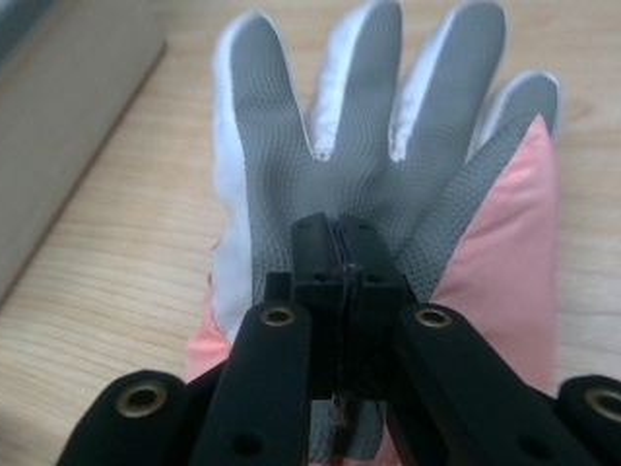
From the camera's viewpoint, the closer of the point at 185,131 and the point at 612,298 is the point at 612,298.
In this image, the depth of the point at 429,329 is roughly 70 millimeters.
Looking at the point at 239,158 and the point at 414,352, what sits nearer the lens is the point at 414,352.
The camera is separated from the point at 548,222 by 135 millimeters.
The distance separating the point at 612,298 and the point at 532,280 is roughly 45 millimeters.
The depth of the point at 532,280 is 129 millimeters.
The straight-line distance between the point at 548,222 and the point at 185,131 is 193 millimeters.
